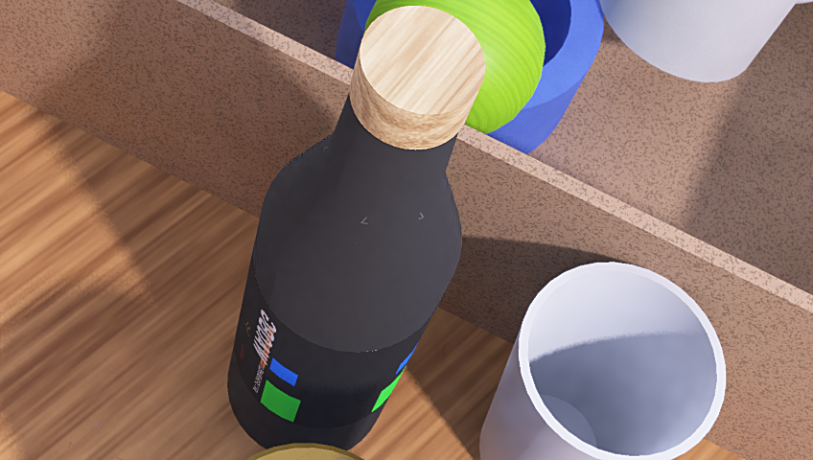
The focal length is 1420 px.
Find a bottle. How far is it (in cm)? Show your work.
Position in the image: (357, 241)
Opposite edges: (262, 210), (460, 251)
Size in the image = sqrt((460 - 262)^2 + (251 - 210)^2) = 202 px
Physical size: about 5.8 cm
Distance = focal length * physical size / size in the image = 1420 * 5.8 / 202 = 40.8 cm
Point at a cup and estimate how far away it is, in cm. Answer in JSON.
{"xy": [607, 372], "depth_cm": 52.0}
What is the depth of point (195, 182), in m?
0.561
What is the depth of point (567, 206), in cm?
46.1
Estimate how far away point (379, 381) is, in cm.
45.8
